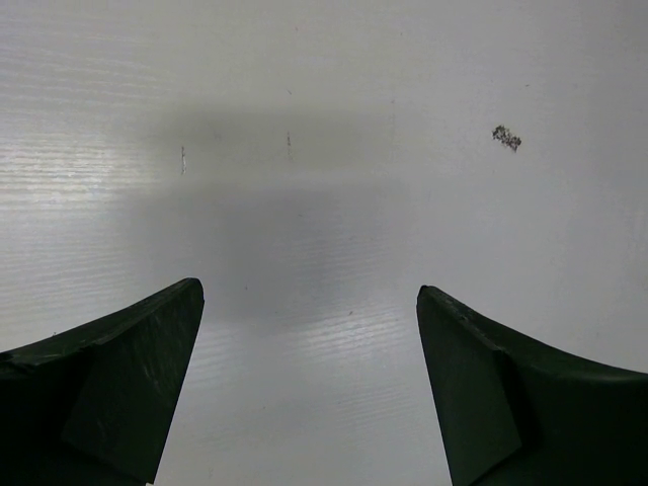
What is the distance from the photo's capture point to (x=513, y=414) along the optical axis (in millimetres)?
74

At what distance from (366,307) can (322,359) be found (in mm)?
49

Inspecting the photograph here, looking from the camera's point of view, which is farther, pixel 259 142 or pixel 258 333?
pixel 258 333

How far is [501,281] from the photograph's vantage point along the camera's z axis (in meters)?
0.331

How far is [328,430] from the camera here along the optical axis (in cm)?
29.9

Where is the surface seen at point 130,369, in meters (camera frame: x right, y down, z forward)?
(-0.047, 0.030, 0.096)

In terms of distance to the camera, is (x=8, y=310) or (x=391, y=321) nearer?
(x=8, y=310)

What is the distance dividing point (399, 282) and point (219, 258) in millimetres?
132

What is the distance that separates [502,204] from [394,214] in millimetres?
99

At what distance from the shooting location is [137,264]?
23.1 cm

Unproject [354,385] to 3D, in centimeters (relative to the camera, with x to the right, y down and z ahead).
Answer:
(2.3, 10.4, 30.0)

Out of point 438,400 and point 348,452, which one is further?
point 348,452

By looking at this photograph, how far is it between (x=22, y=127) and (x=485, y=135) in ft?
0.960

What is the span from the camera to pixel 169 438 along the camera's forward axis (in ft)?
0.843

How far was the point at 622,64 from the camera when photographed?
1.090 ft

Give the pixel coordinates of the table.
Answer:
[324,102]

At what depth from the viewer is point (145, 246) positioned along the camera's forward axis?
0.230m

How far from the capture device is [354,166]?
266mm
